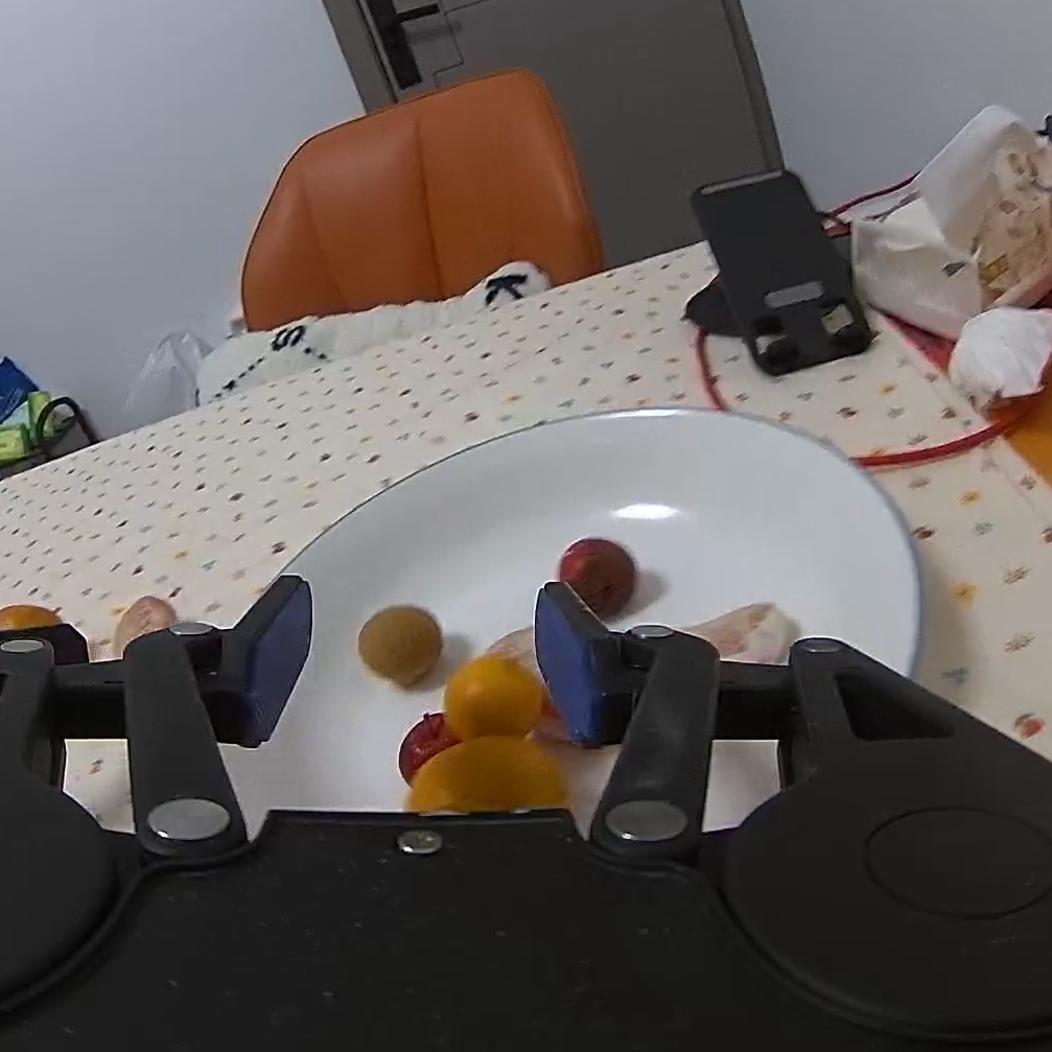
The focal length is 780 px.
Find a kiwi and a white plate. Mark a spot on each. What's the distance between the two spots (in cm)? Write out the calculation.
Kiwi: at (399, 645), depth ≈ 24.1 cm
White plate: at (730, 509), depth ≈ 24.5 cm
Offset in the image plane ≈ 11.7 cm
Depth offset = 24.5 - 24.1 = 0.4 cm
Distance = √(offset in the image plane² + depth offset²) = √(11.7² + 0.4²) = 11.7 cm
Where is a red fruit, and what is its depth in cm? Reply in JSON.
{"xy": [597, 569], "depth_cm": 23.4}
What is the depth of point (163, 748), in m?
0.068
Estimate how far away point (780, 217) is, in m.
0.371
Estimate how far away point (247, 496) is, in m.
0.437
